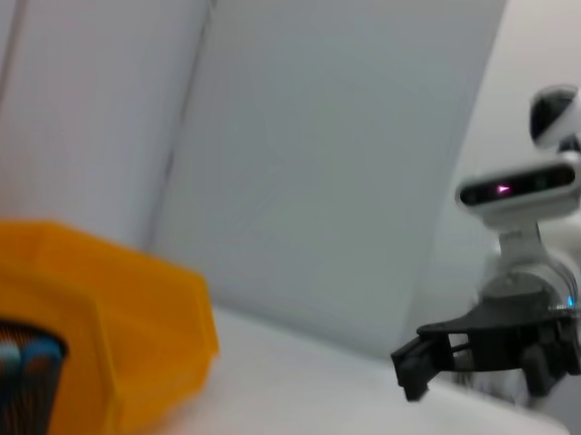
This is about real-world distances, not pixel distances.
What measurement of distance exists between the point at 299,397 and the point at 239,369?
0.244ft

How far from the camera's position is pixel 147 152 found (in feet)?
2.721

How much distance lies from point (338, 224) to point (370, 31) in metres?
0.262

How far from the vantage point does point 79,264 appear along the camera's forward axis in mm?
570

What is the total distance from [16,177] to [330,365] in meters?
0.414

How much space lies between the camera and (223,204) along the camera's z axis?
2.921 feet

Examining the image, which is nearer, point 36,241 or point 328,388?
point 36,241

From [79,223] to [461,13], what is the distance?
0.542 m

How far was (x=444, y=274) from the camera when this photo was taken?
2.637m

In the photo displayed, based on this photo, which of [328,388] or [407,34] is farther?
[407,34]

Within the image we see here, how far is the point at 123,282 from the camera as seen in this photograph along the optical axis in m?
0.552

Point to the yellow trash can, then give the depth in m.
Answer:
(129, 315), 0.549 m

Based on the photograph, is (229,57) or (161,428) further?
(229,57)

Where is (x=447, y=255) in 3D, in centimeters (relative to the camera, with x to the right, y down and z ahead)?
(66.7, 16.1, 263.1)

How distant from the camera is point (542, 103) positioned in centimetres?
202.4

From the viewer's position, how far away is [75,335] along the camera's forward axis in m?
0.417

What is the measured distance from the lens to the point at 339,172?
2.770ft

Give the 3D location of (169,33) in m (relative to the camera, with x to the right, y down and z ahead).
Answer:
(-0.154, -0.235, 0.786)
